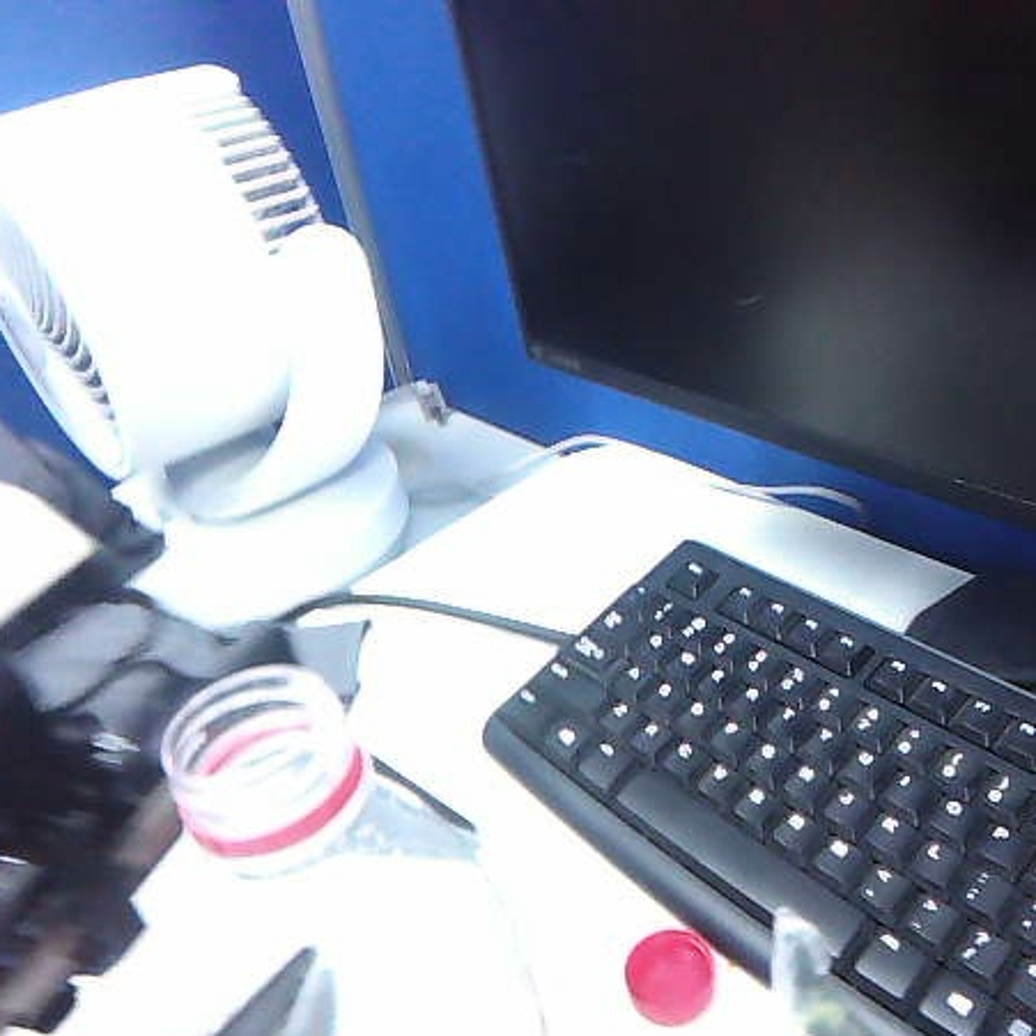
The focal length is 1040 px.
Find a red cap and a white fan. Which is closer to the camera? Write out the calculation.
Red cap: pixel (671, 977), depth ≈ 37.2 cm
White fan: pixel (178, 320), depth ≈ 53.1 cm
Comparison: 37.2 < 53.1
Closer to the camera: red cap
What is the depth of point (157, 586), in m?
0.627
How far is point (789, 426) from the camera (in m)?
0.403
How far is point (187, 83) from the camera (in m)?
0.576
